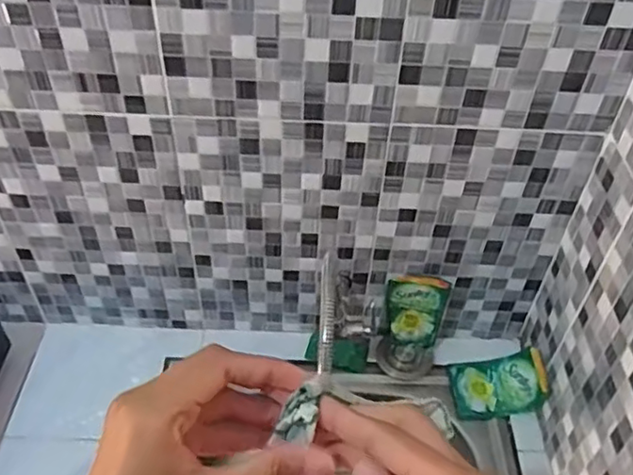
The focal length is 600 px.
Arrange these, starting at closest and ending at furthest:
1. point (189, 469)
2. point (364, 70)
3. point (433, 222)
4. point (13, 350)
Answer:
point (189, 469) < point (364, 70) < point (433, 222) < point (13, 350)

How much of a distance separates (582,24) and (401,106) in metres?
0.19

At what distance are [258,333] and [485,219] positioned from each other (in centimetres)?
40.1

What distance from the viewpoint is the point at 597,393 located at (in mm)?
690

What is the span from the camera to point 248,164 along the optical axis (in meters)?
0.72

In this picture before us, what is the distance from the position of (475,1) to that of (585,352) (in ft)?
1.42

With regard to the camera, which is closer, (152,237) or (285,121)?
(285,121)

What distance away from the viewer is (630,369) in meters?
0.62

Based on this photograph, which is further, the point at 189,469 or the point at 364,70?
the point at 364,70

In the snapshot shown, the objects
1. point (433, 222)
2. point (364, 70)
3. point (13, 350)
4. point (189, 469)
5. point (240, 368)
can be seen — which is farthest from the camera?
point (13, 350)

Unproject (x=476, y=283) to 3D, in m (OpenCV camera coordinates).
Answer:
(0.229, 0.065, 0.859)

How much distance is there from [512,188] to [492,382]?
1.046 feet

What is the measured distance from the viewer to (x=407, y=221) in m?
0.78

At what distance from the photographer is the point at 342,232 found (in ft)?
2.61

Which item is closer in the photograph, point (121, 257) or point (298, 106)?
point (298, 106)

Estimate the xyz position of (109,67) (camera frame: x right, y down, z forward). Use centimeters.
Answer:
(-21.7, -17.9, 63.0)

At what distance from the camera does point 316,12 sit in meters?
0.59

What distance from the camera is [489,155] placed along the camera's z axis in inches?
27.59

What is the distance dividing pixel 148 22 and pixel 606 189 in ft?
1.74

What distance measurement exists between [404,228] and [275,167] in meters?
0.19

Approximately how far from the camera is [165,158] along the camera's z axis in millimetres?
716

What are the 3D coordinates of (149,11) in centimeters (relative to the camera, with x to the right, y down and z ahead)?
(-16.4, -22.2, 59.0)

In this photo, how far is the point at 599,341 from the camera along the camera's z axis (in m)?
0.69
